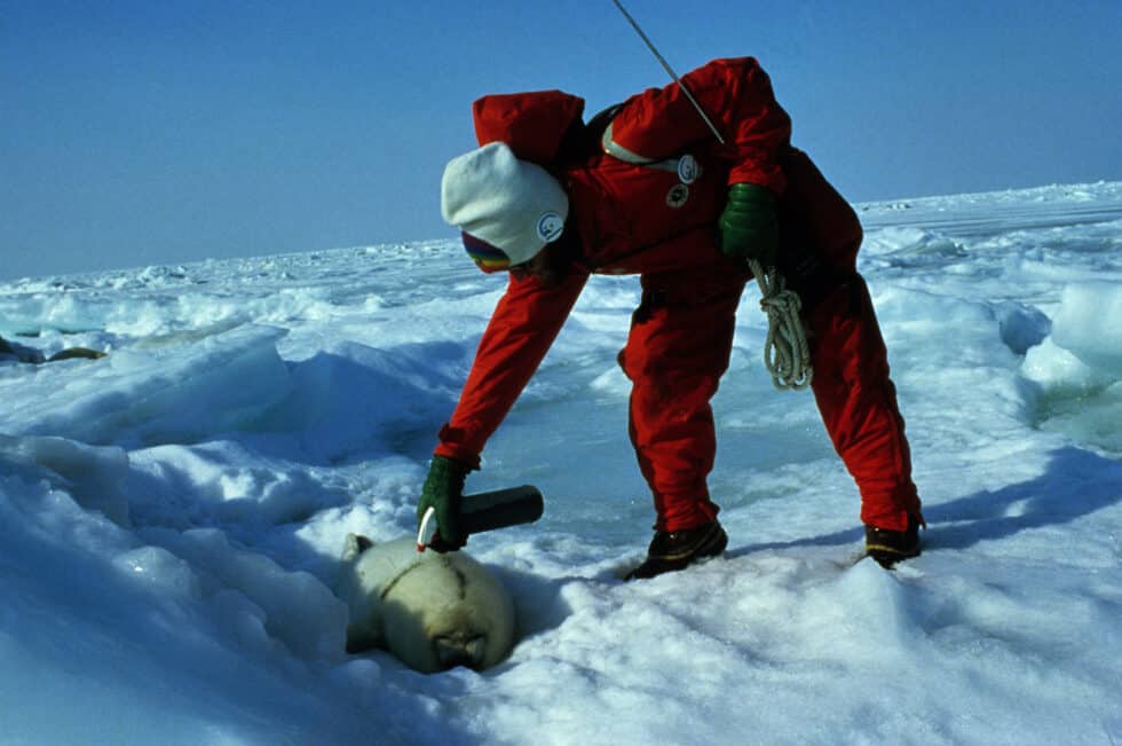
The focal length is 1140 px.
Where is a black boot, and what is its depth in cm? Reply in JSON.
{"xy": [680, 549], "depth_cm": 253.2}
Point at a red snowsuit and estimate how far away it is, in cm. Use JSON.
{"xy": [690, 284], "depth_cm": 247.3}
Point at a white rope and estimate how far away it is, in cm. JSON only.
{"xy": [783, 331], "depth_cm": 239.4}
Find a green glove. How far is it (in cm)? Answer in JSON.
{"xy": [444, 501], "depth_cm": 228.1}
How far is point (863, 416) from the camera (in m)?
2.433
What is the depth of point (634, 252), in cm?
233.8
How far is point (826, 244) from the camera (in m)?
2.410
